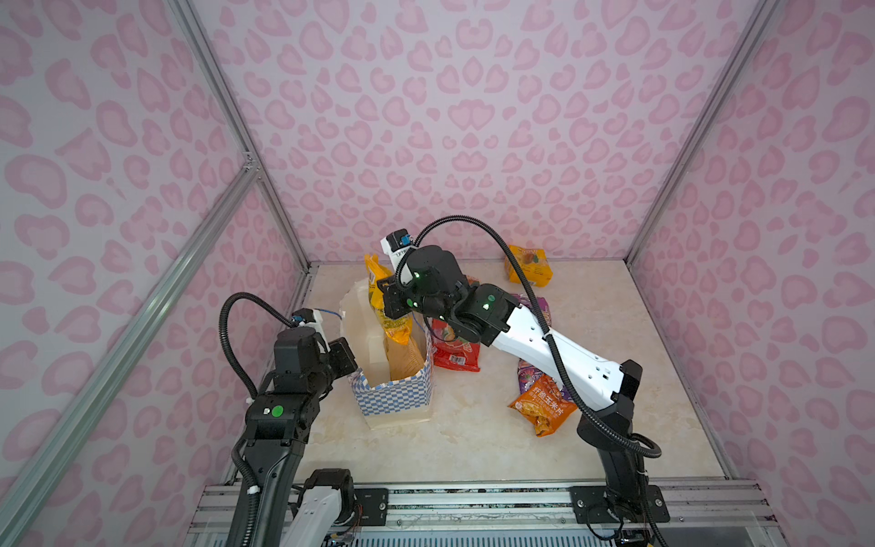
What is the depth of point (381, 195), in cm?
105.8
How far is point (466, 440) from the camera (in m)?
0.847
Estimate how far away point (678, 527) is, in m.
0.736
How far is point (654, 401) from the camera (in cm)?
90.9
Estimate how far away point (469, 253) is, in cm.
124.2
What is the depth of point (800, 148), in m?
0.675
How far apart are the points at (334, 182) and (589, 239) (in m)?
0.873
